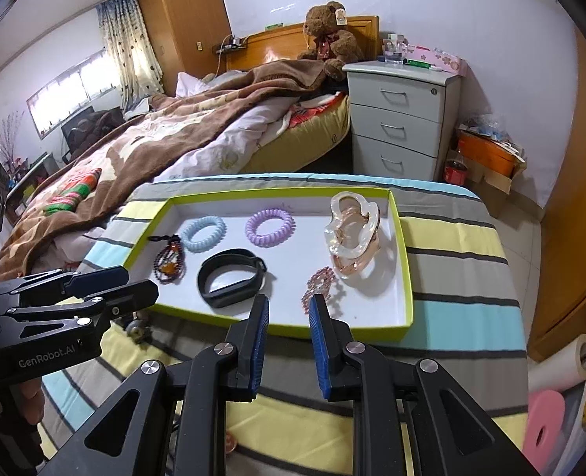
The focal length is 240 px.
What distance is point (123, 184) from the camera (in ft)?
1.790

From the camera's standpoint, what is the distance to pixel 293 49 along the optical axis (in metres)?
1.244

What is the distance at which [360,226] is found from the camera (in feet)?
0.678

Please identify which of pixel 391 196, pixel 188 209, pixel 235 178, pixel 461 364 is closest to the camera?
pixel 461 364

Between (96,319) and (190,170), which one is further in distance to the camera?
(190,170)

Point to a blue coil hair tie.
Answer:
(203,233)

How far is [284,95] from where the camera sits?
80.9 centimetres

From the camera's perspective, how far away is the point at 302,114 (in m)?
0.837

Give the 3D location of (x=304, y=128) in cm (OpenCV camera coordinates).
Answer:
(4.2, -39.9, 81.9)

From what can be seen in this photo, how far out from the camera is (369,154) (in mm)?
955

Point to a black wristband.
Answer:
[230, 278]

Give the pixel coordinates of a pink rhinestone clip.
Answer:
(322, 282)

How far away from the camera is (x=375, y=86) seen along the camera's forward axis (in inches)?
28.35

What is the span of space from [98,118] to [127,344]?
2549 mm

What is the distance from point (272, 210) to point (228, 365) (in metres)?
0.217

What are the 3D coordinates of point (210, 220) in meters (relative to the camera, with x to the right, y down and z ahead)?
(-0.101, -0.022, 0.283)

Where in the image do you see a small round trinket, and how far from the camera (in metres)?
(137,326), 0.179 metres

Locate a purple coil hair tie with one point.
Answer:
(269, 228)

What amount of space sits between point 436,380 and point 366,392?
2.5cm

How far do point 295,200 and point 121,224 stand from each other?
11.98 inches

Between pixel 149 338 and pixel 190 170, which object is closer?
pixel 149 338

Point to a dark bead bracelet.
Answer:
(169,261)

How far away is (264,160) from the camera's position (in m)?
0.763
